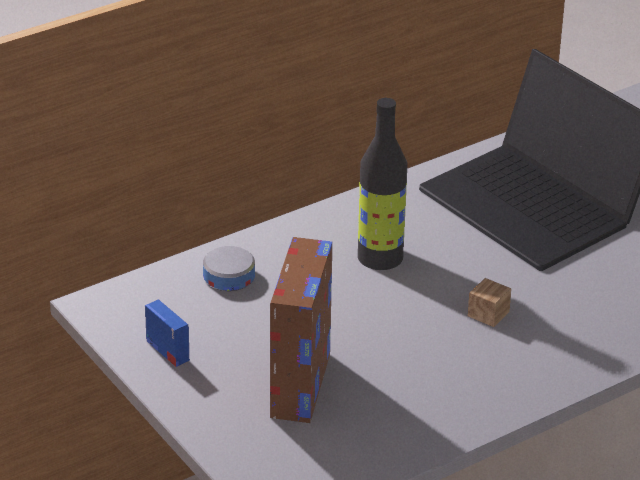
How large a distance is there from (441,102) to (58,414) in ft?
3.198

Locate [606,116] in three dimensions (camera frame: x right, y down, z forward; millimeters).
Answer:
(487, -210, 3442)

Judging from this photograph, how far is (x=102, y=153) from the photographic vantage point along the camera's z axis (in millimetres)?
3608

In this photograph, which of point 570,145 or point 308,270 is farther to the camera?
point 570,145

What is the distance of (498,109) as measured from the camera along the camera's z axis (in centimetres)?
415.1

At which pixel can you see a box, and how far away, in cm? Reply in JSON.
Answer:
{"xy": [300, 329], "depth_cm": 292.1}

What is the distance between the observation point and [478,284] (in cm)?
322.6

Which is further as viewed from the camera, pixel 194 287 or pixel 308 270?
pixel 194 287

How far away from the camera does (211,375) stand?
3111 millimetres

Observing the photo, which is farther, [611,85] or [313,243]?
[611,85]

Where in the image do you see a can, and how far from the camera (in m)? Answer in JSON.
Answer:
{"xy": [229, 268], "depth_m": 3.275}

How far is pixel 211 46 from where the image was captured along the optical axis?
3.627 metres

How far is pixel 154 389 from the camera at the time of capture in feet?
10.111

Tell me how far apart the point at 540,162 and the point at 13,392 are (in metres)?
1.070

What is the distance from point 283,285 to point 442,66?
46.01 inches

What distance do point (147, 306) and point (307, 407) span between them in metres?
0.313

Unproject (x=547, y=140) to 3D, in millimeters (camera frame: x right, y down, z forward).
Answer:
(398, -174, 3544)

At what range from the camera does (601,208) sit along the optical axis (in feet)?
11.375

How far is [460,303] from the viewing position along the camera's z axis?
3.266 meters
